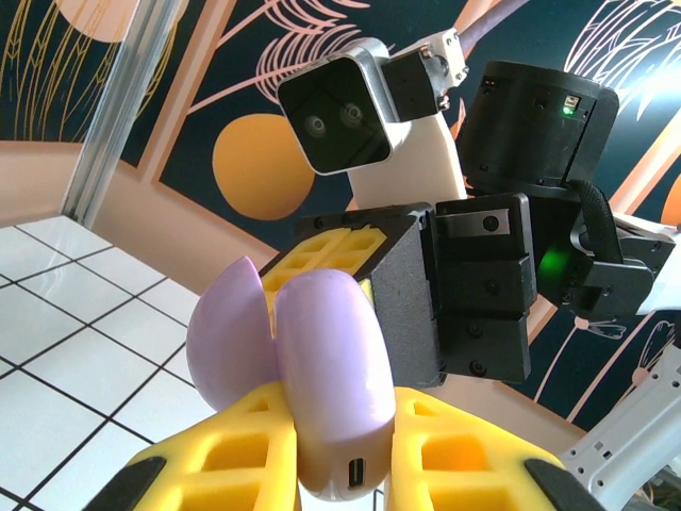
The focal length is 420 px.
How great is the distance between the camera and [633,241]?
0.779 feet

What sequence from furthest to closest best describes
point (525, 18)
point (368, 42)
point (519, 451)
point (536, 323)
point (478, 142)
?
point (536, 323) → point (525, 18) → point (478, 142) → point (368, 42) → point (519, 451)

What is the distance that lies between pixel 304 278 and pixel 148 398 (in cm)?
44.3

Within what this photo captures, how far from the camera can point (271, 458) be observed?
6.4cm

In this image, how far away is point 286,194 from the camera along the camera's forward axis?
710 mm

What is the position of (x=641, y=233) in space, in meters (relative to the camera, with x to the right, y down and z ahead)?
(0.191, -0.015, 0.263)

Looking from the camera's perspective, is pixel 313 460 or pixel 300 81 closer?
pixel 313 460

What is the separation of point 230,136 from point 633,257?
23.95 inches

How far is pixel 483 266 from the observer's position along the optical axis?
0.153m

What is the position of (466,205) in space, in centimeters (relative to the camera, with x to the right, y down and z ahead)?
(5.0, -2.0, 16.4)

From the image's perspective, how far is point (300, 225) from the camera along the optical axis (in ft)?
0.654

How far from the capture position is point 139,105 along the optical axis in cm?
69.6

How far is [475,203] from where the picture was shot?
0.161 m

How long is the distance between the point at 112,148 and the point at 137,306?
301 mm

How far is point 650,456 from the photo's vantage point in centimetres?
37.7

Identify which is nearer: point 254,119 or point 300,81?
point 300,81

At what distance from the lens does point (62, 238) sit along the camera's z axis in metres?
0.621

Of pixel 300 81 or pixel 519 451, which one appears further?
pixel 300 81

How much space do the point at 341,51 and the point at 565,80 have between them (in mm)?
109

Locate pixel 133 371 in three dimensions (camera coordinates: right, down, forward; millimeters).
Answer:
(-233, 128, 475)

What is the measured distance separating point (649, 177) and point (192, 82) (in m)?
0.734

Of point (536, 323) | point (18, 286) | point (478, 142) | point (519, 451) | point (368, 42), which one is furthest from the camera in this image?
point (536, 323)
